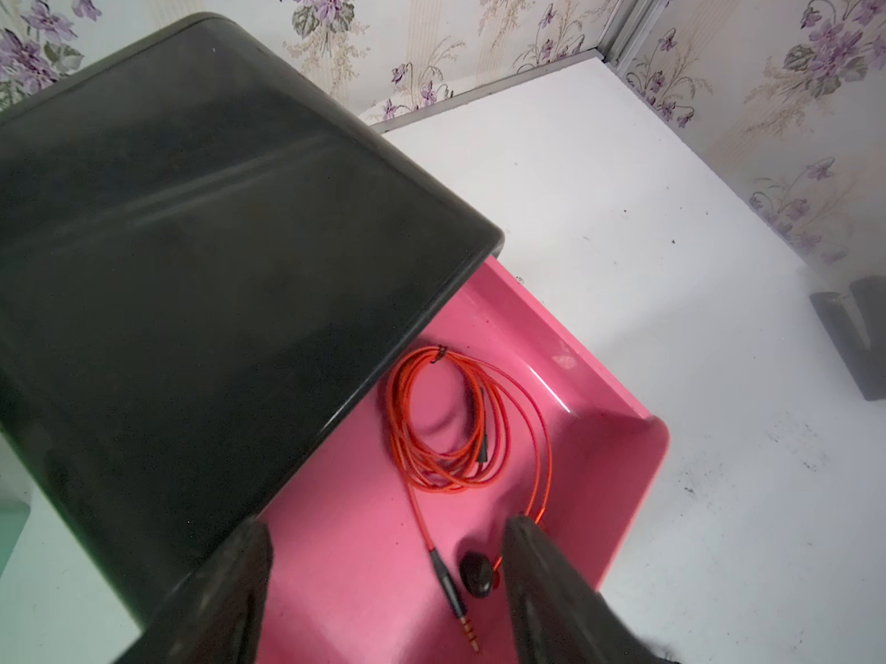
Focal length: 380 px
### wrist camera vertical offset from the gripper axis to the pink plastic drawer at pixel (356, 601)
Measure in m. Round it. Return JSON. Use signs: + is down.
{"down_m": 0.08}

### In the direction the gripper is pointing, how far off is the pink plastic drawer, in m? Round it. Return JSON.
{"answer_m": 0.03}

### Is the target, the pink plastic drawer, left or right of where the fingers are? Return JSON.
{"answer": "left"}

